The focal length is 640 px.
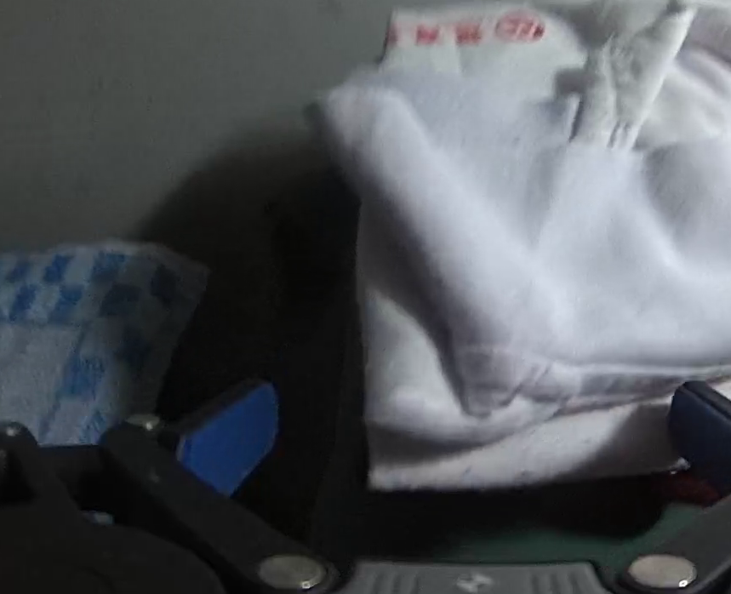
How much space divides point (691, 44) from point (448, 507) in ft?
0.600

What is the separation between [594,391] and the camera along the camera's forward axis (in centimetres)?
14.1

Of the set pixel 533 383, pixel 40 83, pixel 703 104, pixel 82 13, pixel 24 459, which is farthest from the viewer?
pixel 40 83

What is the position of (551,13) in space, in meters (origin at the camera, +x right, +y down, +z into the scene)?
(0.069, -0.109, 0.220)

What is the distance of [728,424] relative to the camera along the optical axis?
0.105 meters

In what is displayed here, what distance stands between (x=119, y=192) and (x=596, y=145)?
0.305m

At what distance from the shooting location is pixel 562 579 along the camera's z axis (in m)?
0.061

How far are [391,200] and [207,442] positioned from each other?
7.2 centimetres

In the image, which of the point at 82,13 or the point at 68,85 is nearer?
the point at 82,13

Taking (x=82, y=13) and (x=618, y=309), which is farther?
(x=82, y=13)

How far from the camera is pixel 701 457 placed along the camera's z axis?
4.59 inches

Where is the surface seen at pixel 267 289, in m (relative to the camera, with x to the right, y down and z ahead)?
(-0.066, -0.004, 0.428)

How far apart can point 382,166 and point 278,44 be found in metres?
0.181

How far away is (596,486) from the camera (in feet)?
0.623

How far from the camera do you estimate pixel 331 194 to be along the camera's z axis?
36.5 cm

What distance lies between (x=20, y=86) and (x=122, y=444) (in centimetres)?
32.1

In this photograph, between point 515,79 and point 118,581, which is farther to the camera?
point 515,79

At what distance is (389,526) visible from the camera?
199mm

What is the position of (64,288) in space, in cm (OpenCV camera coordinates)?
(-16.4, -0.1, 31.7)

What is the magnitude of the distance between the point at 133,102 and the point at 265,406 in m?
0.256

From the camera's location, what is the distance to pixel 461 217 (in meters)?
0.151

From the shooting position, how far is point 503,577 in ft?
0.206

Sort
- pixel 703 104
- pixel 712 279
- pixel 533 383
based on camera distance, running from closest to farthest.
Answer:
pixel 533 383 < pixel 712 279 < pixel 703 104
